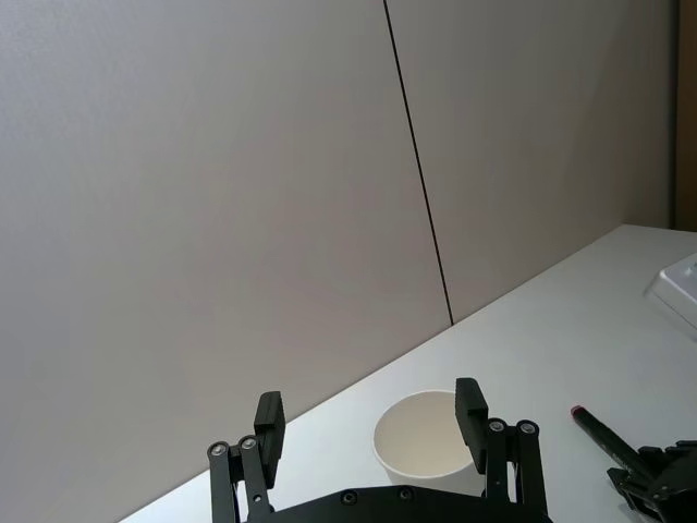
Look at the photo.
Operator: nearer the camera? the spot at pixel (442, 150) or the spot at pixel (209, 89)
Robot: The spot at pixel (209, 89).
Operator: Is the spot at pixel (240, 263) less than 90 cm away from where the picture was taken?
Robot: Yes.
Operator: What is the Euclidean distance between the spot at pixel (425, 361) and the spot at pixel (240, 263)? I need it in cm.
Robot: Around 27.4 cm.
